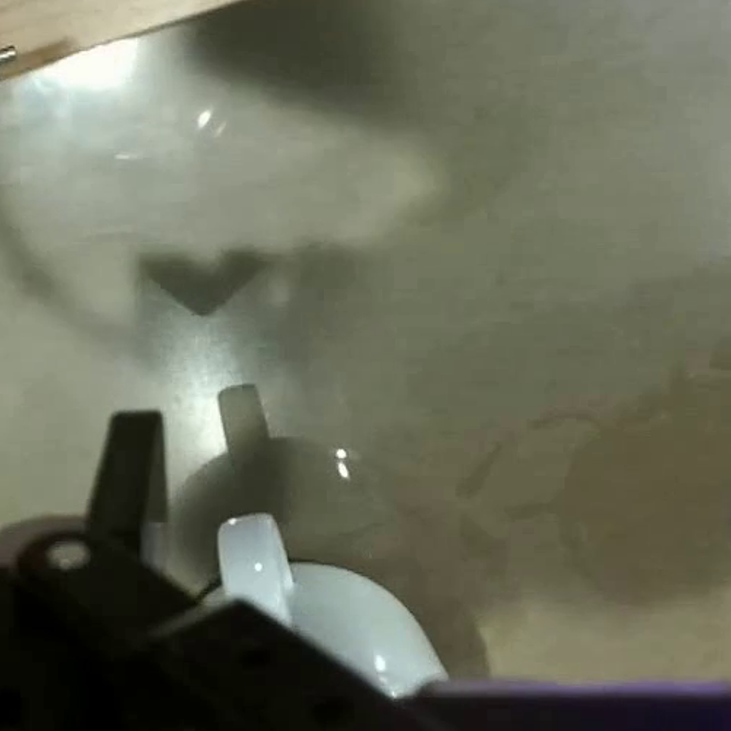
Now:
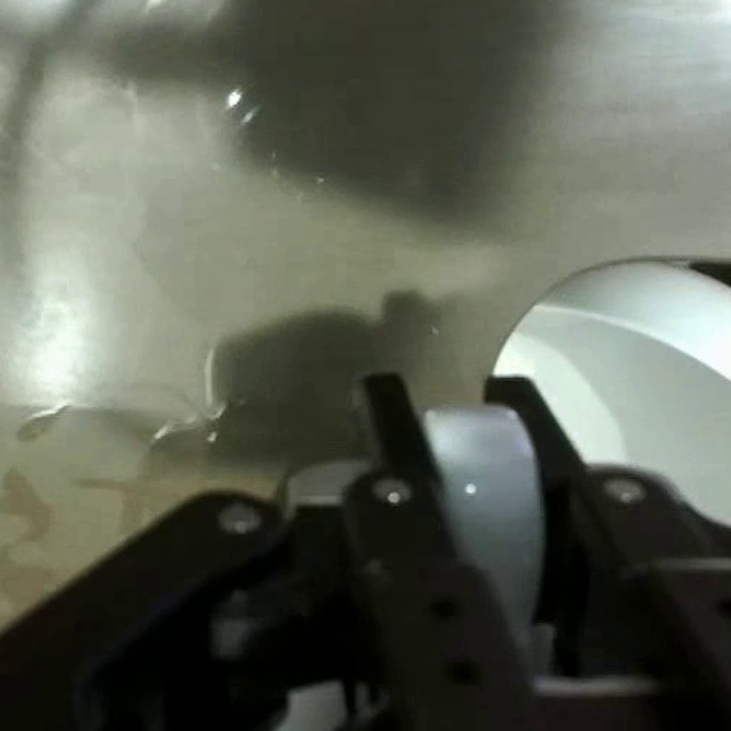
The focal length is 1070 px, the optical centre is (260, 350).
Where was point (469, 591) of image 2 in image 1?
on the gripper
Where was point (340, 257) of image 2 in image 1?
[682, 263]
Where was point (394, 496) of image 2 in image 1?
on the gripper
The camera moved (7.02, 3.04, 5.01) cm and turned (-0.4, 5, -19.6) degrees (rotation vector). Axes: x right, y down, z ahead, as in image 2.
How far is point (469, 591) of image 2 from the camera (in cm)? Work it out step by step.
Match in image 1: it moves with the camera, so can't triangulate
Estimated depth ≈ 10.1 cm
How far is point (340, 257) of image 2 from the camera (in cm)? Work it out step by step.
Match in image 1: (682, 263)
Lens distortion: small
Corrected for the turn = (682, 263) rotated by (0.4, -5, 19.6) degrees = (585, 385)
Parallax in x = 585 - 340 = 245 px
Pixels from centre = 585 - 260 = 325 px
Depth = (focal length · move right - pixels from centre · move ahead) / parallax = (1070 · 7.02 - 325 · 5.01) / 245 = (7511.4 - 1628.25) / 245 = 5883.15 / 245 = 24.0 cm
